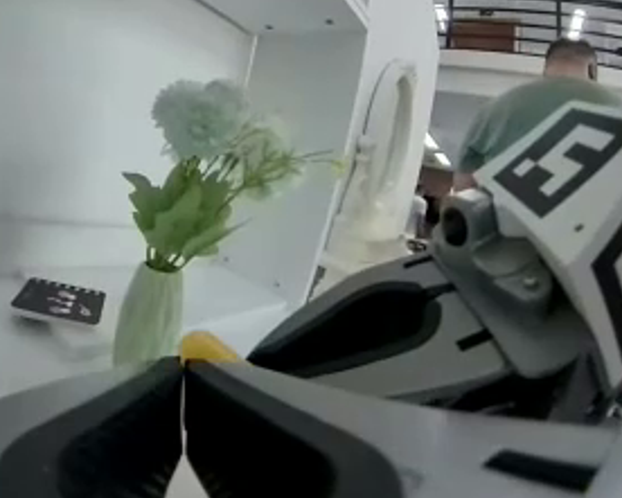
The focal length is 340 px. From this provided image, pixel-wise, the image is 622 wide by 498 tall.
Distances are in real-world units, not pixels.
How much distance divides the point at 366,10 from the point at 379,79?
85.6cm

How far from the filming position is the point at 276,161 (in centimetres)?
25.8

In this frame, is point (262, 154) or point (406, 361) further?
point (262, 154)

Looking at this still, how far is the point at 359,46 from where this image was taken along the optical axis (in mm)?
533

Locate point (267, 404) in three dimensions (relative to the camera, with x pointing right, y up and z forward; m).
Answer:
(-0.009, -0.038, 0.082)

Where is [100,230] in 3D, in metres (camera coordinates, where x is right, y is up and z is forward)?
(-0.317, 0.020, 0.452)

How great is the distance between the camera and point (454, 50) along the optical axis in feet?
12.35

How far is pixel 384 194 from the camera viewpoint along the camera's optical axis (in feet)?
5.30

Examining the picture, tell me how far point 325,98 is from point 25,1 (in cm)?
48.8

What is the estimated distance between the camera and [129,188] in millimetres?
489

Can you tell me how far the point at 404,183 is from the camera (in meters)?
1.89

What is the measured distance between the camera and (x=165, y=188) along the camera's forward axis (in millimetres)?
236

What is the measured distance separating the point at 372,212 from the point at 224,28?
98.5cm

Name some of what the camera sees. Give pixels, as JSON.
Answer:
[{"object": "railing", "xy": [589, 32]}]

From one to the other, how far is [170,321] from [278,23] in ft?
1.83

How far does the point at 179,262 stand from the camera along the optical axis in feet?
0.86

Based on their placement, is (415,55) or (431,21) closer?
(415,55)

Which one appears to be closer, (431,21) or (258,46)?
(258,46)
